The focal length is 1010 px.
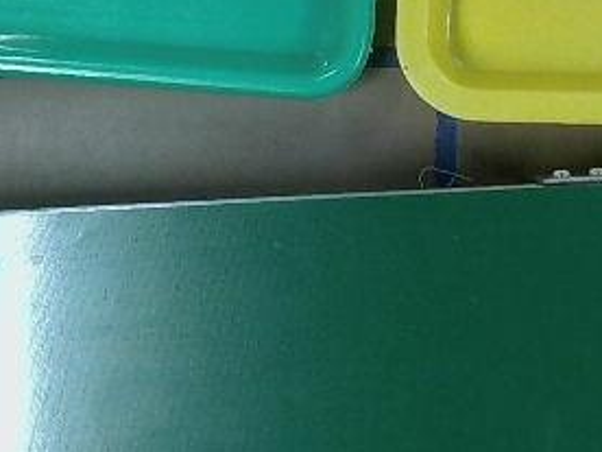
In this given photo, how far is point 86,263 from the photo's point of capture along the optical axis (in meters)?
0.434

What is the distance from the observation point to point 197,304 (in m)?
0.429

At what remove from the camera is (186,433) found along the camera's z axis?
0.434m

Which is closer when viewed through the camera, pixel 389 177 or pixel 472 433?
pixel 472 433

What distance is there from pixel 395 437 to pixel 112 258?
5.53 inches

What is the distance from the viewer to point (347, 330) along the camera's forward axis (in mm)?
422

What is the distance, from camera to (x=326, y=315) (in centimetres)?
42.2

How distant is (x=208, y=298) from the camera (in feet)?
1.405

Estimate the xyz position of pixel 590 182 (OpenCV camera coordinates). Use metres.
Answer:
(0.118, -0.018, 0.404)

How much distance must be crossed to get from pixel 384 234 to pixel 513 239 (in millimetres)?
53

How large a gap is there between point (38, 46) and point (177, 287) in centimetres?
14.2

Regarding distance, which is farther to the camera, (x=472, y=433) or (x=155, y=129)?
(x=155, y=129)

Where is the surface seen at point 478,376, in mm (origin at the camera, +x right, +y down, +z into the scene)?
(74, 63, 416)

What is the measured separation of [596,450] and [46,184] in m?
0.286

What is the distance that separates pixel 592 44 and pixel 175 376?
0.792ft

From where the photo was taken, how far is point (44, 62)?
0.470 meters

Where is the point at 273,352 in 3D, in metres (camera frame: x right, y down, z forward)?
(-0.011, 0.053, 0.427)

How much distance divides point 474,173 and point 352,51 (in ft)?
0.272

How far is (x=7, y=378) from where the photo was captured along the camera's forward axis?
17.43 inches

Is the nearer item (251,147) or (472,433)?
(472,433)

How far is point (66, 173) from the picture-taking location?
19.74 inches
